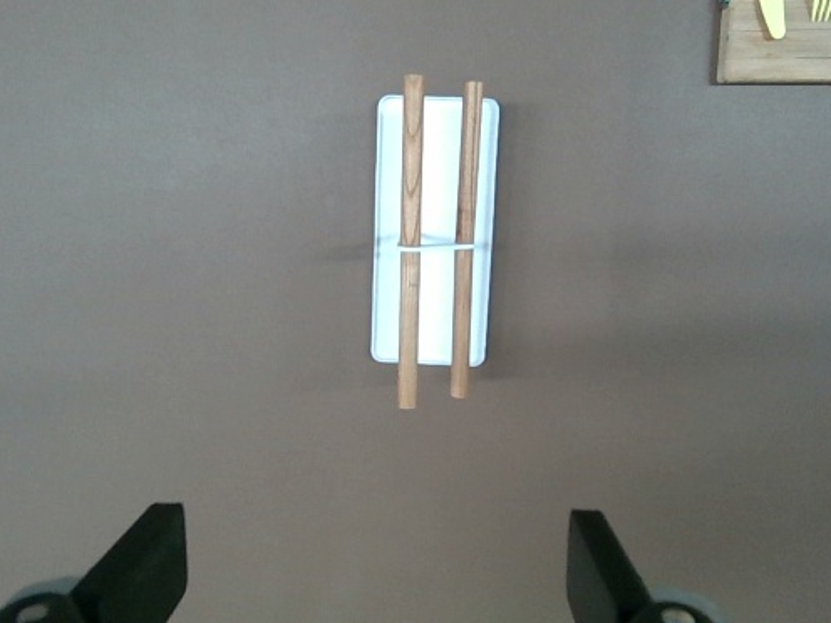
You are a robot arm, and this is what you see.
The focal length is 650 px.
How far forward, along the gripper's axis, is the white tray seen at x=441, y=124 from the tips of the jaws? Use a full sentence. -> Moving straight along its axis, the tool tip reaches the level of the white tray seen at x=441, y=124 after 396 millimetres.
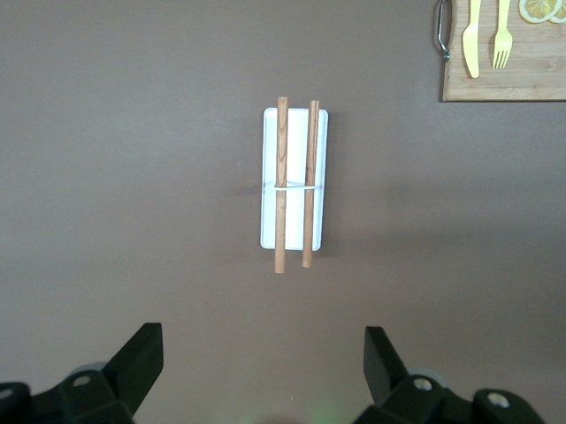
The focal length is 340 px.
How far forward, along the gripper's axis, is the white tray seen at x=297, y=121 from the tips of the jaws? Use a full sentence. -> Moving straight along its axis, the tool tip reaches the level of the white tray seen at x=297, y=121 after 399 millimetres.
